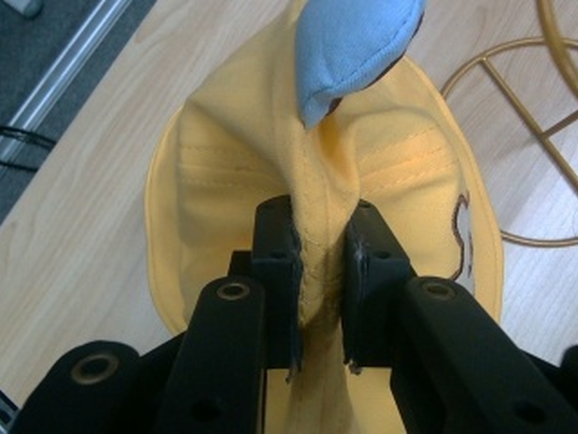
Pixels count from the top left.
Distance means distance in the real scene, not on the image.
What is the direct line distance between the spot at pixel (394, 150) and the spot at pixel (421, 290)? A rough figure will do.
=> 6 cm.
Need the closer of the spot at pixel (309, 203) and the spot at pixel (394, 150) to the camera.
=> The spot at pixel (309, 203).
the spot at pixel (333, 56) further than 5 cm from cam
(yes/no)
=> Yes.
how far is it the spot at pixel (114, 219) to the spot at pixel (333, 56)
A rough figure will do.
=> 30 cm.
The spot at pixel (114, 219) vs the spot at pixel (445, 295): how much deeper into the scene is the first? A rough figure will do.
=> 26 cm.
The spot at pixel (421, 290) is less than 20 cm from camera, true? (yes/no)
=> Yes.
I want to know how far the spot at pixel (512, 47) is from the camera. A rough figure will do.
=> 31 cm.
